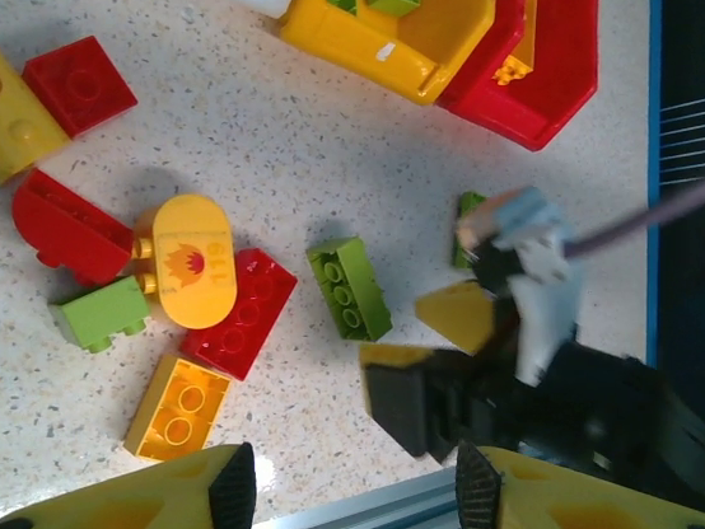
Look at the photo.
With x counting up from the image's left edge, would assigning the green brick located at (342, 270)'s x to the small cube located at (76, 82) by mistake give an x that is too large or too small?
too large
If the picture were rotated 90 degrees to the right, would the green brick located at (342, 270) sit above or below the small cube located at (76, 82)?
below
